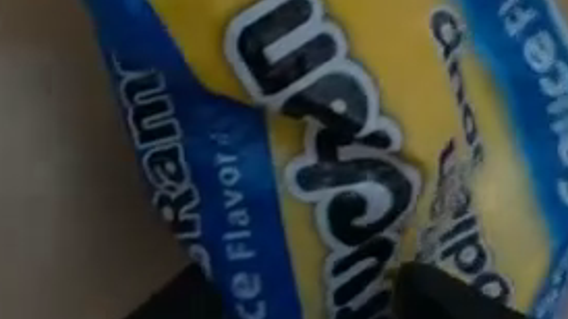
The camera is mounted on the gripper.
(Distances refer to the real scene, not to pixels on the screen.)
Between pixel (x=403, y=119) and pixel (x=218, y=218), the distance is 2.9 centimetres.
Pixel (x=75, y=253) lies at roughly 11.4 centimetres from the camera.
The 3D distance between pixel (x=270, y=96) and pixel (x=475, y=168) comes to 4.0 centimetres.
